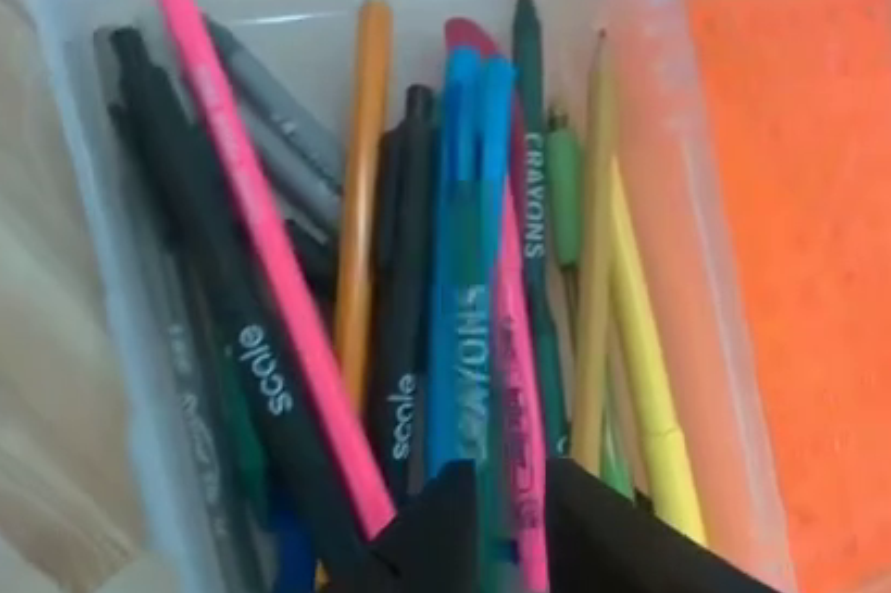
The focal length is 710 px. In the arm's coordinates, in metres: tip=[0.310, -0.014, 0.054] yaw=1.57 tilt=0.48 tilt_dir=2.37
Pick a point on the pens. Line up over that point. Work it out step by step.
Pens: pixel (396, 298)
Where the gripper would land: (417, 446)
Gap right in the image: about -0.004 m
Gap up in the image: about 0.032 m
Image right, in the arm's axes = (cos(yaw), sin(yaw)) = (cos(1.57), sin(1.57)) = (0.001, 1.000)
Image up, in the arm's axes = (-sin(yaw), cos(yaw)) = (-1.000, 0.001)
Move = gap right * image right + gap up * image up = -0.004 * (0.001, 1.000) + 0.032 * (-1.000, 0.001) = (-0.032, -0.004) m
Goal = tip + move = (0.310, -0.014) + (-0.032, -0.004) = (0.278, -0.018) m
Length of the move = sqrt((-0.032)^2 + (-0.004)^2) = 0.032 m
Lined up to begin with (within 0.02 m)? 0.032 >= 0.02, so no
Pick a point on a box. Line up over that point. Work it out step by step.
Box: pixel (137, 231)
Where the gripper would land: (417, 446)
Gap right in the image: about -0.057 m
Gap up in the image: about 0.045 m
Image right, in the arm's axes = (cos(yaw), sin(yaw)) = (cos(1.57), sin(1.57)) = (0.001, 1.000)
Image up, in the arm's axes = (-sin(yaw), cos(yaw)) = (-1.000, 0.001)
Move = gap right * image right + gap up * image up = -0.057 * (0.001, 1.000) + 0.045 * (-1.000, 0.001) = (-0.045, -0.057) m
Goal = tip + move = (0.310, -0.014) + (-0.045, -0.057) = (0.265, -0.071) m
Length of the move = sqrt((-0.045)^2 + (-0.057)^2) = 0.073 m
Lined up to begin with (within 0.02 m)? 0.073 >= 0.02, so no
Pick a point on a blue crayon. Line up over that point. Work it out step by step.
Blue crayon: pixel (474, 363)
Where the gripper would land: (417, 446)
Gap right in the image: about 0.012 m
Gap up in the image: about 0.018 m
Image right, in the arm's axes = (cos(yaw), sin(yaw)) = (cos(1.57), sin(1.57)) = (0.001, 1.000)
Image up, in the arm's axes = (-sin(yaw), cos(yaw)) = (-1.000, 0.001)
Move = gap right * image right + gap up * image up = 0.012 * (0.001, 1.000) + 0.018 * (-1.000, 0.001) = (-0.018, 0.012) m
Goal = tip + move = (0.310, -0.014) + (-0.018, 0.012) = (0.292, -0.002) m
Length of the move = sqrt((-0.018)^2 + 0.012^2) = 0.022 m
Lined up to begin with (within 0.02 m)? 0.022 >= 0.02, so no
